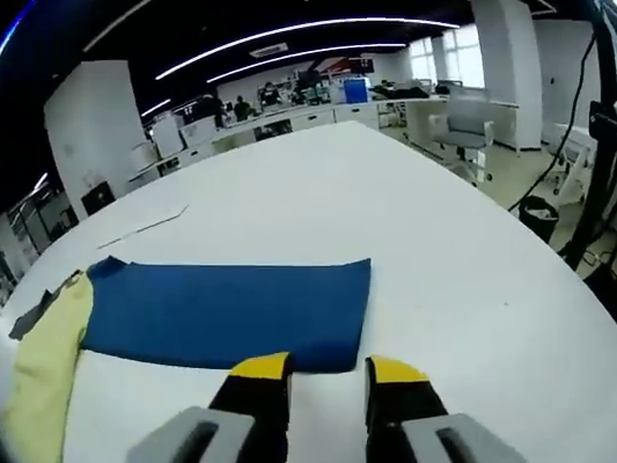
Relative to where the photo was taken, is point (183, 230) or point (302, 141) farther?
point (302, 141)

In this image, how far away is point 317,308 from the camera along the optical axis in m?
0.167

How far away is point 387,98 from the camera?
2.071 m

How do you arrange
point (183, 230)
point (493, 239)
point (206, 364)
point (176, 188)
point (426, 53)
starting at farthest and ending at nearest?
point (426, 53) → point (176, 188) → point (183, 230) → point (493, 239) → point (206, 364)

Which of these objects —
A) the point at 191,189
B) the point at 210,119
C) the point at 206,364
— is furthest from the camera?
the point at 210,119

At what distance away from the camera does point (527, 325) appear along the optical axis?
10.2 centimetres

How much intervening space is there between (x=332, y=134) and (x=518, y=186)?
209.7 cm

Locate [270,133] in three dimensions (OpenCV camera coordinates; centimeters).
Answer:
(-78.3, -196.5, 459.8)

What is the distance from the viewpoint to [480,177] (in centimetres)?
192.2

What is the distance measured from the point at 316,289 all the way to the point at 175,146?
252.0 centimetres

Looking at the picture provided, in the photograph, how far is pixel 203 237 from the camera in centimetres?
31.9

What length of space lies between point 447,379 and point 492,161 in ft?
10.433

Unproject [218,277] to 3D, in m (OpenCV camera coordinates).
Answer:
(-0.090, 0.045, 0.229)

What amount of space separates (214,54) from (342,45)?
3.049m

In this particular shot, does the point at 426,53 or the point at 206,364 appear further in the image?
the point at 426,53

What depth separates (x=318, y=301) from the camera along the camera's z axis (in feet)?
0.565

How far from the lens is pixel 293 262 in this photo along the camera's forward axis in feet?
0.734

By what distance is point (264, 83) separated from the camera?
17.059 feet

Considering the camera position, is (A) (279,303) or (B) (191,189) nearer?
(A) (279,303)

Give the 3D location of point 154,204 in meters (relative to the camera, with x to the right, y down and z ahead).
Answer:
(-0.436, -0.081, 0.589)

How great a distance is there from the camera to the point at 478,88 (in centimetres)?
159.7

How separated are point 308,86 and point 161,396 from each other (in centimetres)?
614.4

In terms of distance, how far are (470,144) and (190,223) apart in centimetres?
219.8
